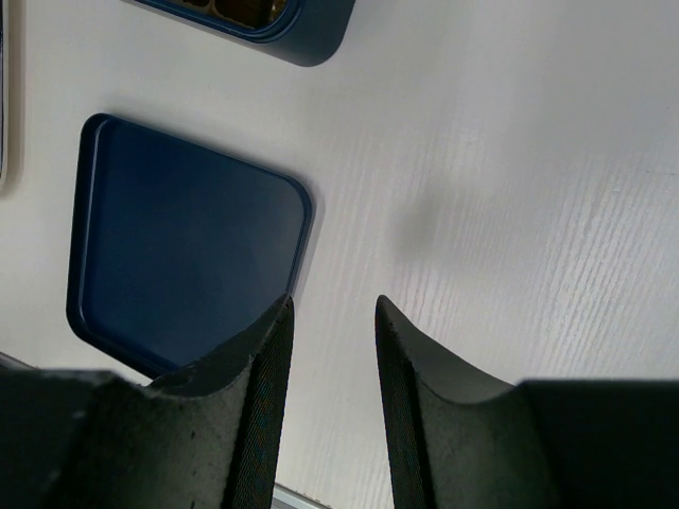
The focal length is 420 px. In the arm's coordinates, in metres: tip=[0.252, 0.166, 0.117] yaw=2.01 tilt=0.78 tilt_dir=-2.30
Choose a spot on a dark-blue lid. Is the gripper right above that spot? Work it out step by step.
Dark-blue lid: at (189, 233)
Spot straight below the gripper: (398, 257)
Offset right in the image ≈ -0.149 m
Offset up in the image ≈ 0.007 m
Image right, in the arm's axes = (cos(yaw), sin(yaw)) = (cos(2.01), sin(2.01)) = (-0.425, 0.905)
Image up, in the arm's axes = (-sin(yaw), cos(yaw)) = (-0.905, -0.425)
Move = offset right · image right + offset up · image up = -0.149 · (-0.425, 0.905) + 0.007 · (-0.905, -0.425) = (0.057, -0.138) m
Goal = tip + move = (0.252, 0.166) + (0.057, -0.138) = (0.309, 0.028) m
Length of the move = √(0.057² + (-0.138)²) = 0.149 m
Lined up (within 0.02 m)? 0.149 ≥ 0.02, so no
